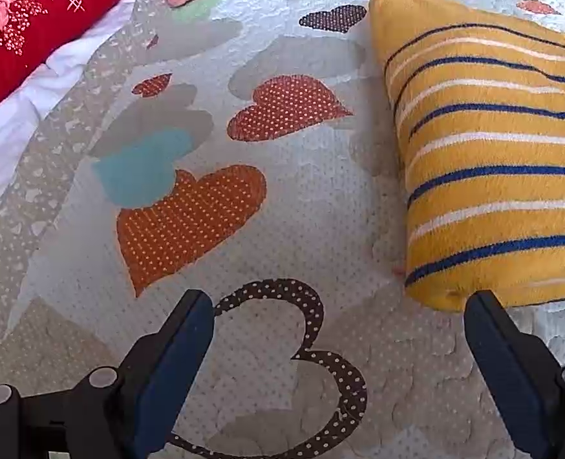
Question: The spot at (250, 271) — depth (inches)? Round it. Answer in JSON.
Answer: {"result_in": 9}

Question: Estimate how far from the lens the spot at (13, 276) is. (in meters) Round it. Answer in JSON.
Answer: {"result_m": 0.26}

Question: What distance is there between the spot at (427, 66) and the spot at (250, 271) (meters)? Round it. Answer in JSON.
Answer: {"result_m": 0.16}

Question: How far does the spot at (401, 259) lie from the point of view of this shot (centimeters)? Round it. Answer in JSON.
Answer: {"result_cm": 22}

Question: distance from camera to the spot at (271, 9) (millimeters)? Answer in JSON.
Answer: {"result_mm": 442}

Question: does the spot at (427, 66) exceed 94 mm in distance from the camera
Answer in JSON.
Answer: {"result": true}

